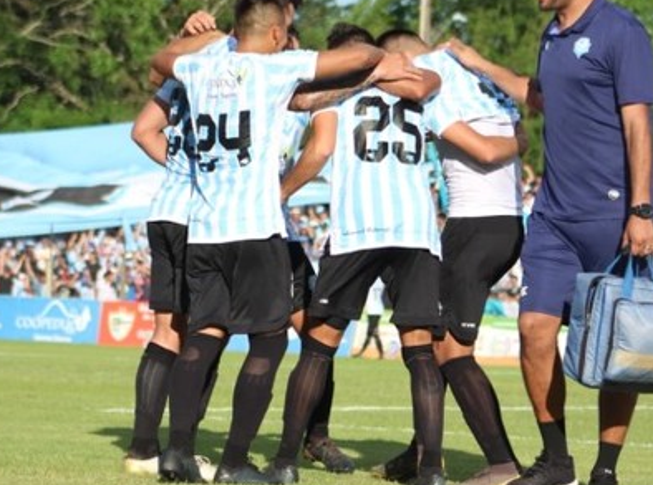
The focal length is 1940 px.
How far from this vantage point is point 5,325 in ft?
113

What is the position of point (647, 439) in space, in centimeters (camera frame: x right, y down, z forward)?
(213, 131, 1291)

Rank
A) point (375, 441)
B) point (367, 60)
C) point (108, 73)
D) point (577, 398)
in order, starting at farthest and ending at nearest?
point (108, 73) > point (577, 398) > point (375, 441) > point (367, 60)

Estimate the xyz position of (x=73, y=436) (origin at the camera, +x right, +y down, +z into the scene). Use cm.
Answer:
(-149, 114, 1145)

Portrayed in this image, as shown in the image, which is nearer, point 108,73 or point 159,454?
point 159,454

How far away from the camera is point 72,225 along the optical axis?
120 feet

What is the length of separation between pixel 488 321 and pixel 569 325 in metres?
22.1

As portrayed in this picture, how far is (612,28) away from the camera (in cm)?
797

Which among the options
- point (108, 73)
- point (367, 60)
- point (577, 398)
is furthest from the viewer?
point (108, 73)

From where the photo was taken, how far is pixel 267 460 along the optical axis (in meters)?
10.1

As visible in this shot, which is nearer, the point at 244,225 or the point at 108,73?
the point at 244,225

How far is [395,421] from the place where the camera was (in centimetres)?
1393

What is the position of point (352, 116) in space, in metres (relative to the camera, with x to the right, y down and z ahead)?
(0.12, -0.59, 9.02)

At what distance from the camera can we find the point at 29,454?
32.2 feet

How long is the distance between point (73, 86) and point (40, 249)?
31.8 metres

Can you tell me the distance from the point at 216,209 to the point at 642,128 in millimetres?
1878

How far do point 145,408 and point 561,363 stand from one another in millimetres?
2208

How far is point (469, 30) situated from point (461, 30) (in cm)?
139

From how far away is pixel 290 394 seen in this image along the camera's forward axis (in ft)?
29.7

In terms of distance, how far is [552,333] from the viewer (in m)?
8.08

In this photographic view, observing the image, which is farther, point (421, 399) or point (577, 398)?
point (577, 398)

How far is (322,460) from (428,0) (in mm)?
28007

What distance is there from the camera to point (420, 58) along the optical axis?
9.10 m
